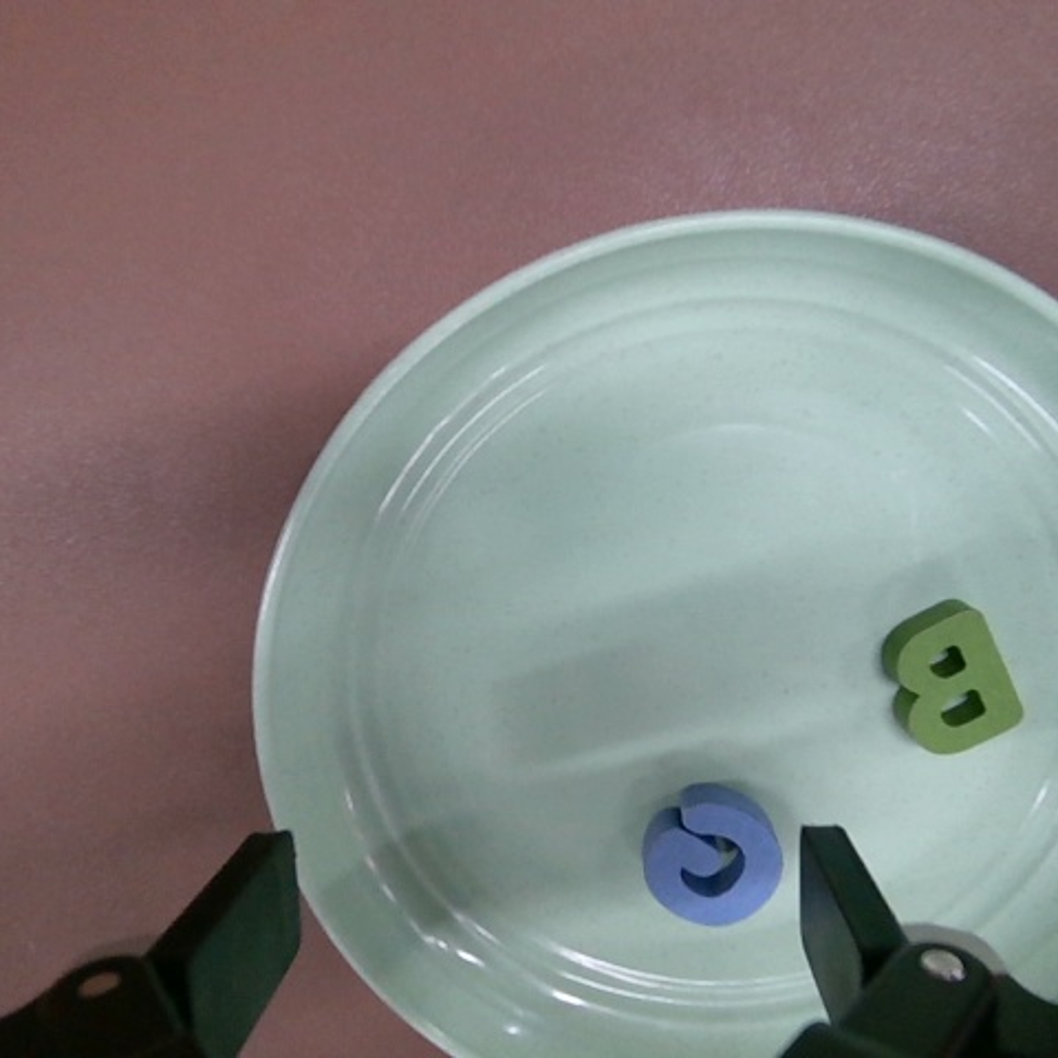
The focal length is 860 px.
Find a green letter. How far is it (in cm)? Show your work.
Location: (955, 704)
Edge pixels: (918, 615), (974, 744)
Apparent size = sqrt((974 - 918)**2 + (744 - 615)**2) = 141 px
Physical size ~ 3.1 cm
Depth = focal length * physical size / apparent size = 860 * 3.1 / 141 = 18.9 cm
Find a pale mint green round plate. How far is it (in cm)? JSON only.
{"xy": [602, 556], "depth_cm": 18.6}
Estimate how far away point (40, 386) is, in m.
0.183
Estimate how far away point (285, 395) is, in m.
0.183
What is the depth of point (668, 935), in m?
0.202
